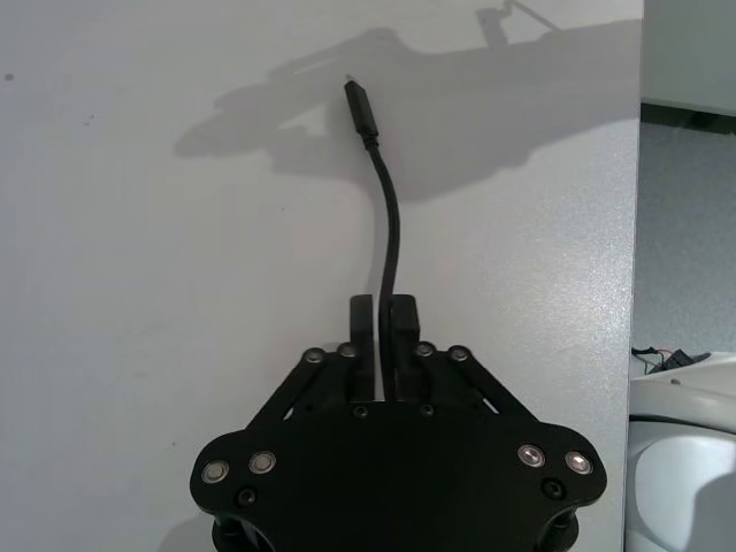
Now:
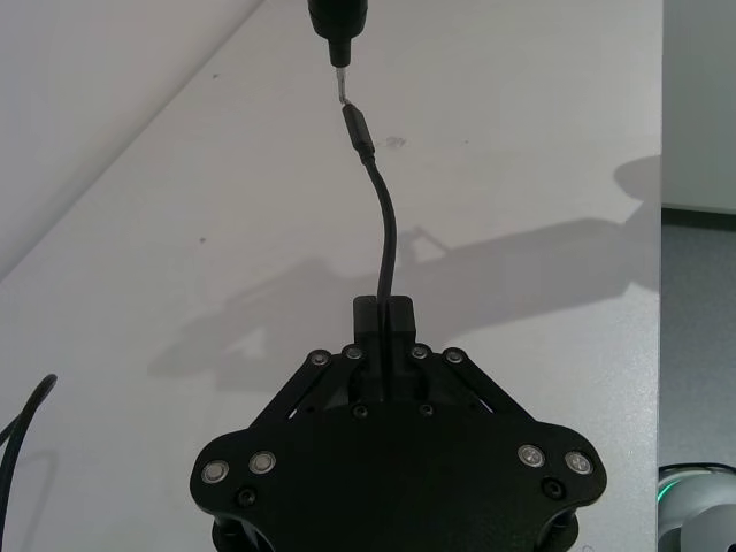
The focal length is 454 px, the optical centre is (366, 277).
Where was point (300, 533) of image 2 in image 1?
on the gripper
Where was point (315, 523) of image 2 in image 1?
on the gripper
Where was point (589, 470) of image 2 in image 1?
on the gripper
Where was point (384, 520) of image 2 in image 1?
on the gripper
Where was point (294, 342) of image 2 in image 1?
[159, 207]
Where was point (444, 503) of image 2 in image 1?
on the gripper
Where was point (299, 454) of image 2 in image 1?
on the gripper
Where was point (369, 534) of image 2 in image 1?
on the gripper
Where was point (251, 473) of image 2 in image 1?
on the gripper
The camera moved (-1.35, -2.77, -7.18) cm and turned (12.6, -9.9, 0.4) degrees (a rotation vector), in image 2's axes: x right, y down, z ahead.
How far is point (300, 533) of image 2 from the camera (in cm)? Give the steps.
Match in image 1: it moves with the camera, so can't triangulate
Depth ≈ 9.5 cm
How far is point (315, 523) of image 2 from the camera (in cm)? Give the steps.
Match in image 1: it moves with the camera, so can't triangulate
Depth ≈ 9.6 cm
